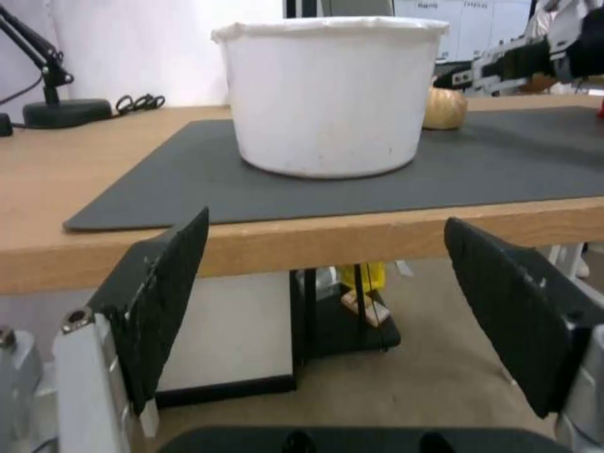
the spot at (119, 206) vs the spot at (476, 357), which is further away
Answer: The spot at (476, 357).
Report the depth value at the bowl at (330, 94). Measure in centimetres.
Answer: Roughly 24.7 centimeters.
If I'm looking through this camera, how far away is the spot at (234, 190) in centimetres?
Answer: Roughly 26.8 centimeters.
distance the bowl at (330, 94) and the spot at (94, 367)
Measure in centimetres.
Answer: Roughly 21.9 centimeters.
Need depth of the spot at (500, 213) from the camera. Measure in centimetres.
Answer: Roughly 23.2 centimeters.
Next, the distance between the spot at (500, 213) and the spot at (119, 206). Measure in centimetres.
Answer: Roughly 29.8 centimeters.
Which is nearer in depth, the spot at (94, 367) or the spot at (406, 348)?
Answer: The spot at (94, 367).
